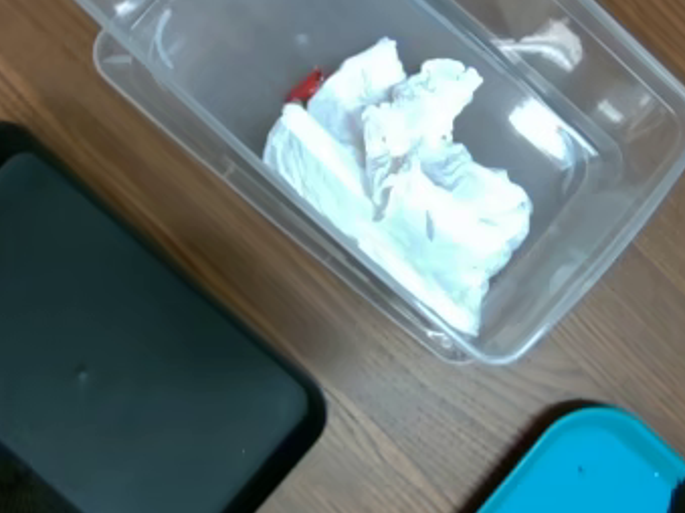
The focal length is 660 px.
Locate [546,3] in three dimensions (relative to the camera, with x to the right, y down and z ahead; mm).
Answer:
(116, -144, 372)

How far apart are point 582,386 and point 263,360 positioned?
8.45 inches

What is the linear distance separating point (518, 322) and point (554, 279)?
0.033m

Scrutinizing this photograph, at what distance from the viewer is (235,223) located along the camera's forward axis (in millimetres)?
427

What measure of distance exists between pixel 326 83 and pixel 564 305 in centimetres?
18.8

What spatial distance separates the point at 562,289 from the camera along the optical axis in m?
0.342

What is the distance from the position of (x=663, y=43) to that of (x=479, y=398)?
0.285m

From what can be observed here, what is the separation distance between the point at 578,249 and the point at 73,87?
0.329 m

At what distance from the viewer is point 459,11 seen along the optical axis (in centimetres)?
44.4

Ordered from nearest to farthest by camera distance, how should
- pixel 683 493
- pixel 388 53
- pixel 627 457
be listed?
1. pixel 683 493
2. pixel 388 53
3. pixel 627 457

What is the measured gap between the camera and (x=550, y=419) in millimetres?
434

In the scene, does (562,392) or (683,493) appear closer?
(683,493)

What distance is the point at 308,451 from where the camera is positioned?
0.419 meters

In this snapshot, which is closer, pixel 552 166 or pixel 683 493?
pixel 683 493

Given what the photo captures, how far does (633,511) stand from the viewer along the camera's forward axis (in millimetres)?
432

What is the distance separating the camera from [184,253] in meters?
0.423

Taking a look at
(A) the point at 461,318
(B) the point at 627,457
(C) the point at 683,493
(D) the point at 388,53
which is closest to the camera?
(C) the point at 683,493

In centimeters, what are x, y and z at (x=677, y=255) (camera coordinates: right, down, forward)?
(23.5, -0.1, 45.2)

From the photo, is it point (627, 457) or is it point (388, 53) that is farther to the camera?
point (627, 457)

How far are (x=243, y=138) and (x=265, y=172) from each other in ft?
0.316

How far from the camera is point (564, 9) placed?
36.1 cm

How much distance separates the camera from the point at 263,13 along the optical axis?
441 mm

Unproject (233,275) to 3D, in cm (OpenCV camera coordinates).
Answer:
(-7.0, 1.3, 42.4)
